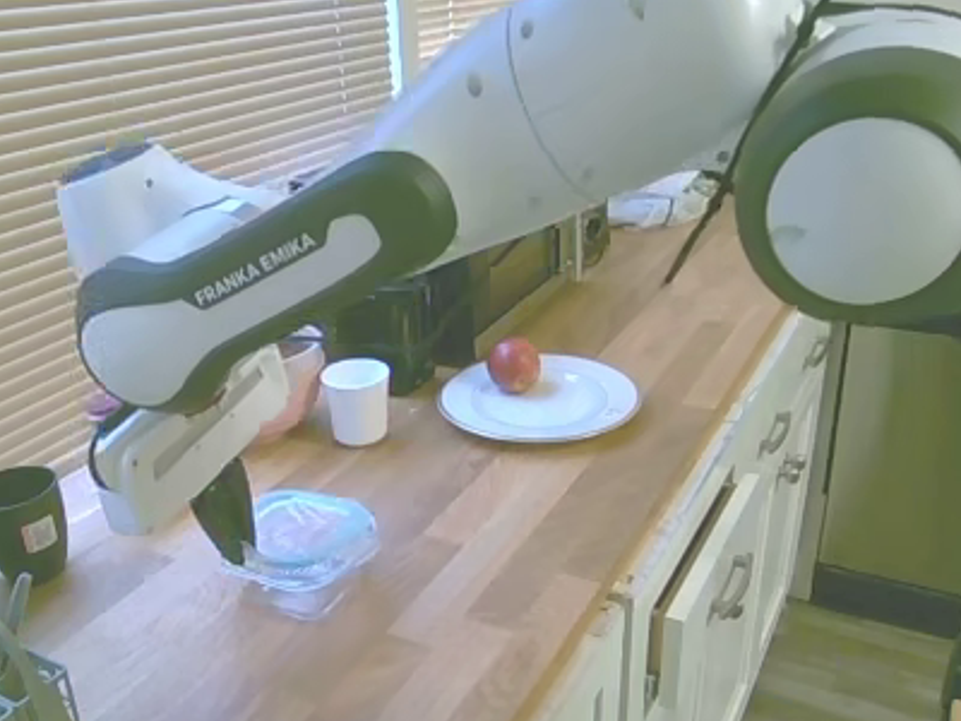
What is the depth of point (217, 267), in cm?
50.0
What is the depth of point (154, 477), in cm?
69.0
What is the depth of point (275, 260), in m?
0.486
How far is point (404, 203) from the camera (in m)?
0.454
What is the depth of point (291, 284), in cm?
49.2
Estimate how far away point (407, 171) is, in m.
0.450
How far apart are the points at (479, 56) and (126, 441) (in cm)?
36.9
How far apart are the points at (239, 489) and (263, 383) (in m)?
0.090
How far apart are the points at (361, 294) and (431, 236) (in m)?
0.050
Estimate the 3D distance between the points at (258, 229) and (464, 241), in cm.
10.6
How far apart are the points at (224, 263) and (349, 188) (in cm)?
8.3
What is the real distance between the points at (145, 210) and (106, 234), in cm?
3.0
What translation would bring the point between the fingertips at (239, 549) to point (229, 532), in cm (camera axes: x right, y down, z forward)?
-0.2, -1.8, -3.2
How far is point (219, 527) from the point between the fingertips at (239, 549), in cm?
4.2
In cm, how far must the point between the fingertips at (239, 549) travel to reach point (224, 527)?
4.5
